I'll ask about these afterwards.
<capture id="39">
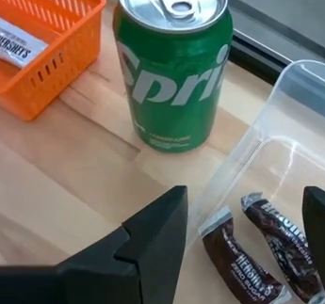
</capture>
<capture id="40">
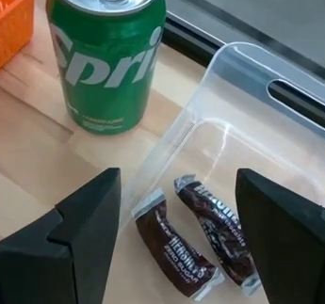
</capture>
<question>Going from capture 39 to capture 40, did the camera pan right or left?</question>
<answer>right</answer>
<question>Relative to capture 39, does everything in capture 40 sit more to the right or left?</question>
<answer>left</answer>
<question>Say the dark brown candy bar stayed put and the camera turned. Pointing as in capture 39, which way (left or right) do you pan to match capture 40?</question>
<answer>right</answer>
